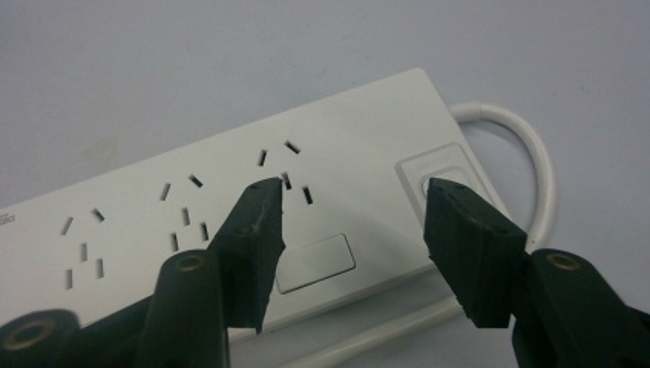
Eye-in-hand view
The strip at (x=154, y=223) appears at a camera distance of 13.7 centimeters.
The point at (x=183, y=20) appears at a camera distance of 21.7 centimeters.
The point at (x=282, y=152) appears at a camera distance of 14.4 centimeters.
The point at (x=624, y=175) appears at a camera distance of 15.0 centimeters.
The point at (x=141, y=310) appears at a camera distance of 6.3 centimeters.
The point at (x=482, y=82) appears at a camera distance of 17.7 centimeters.
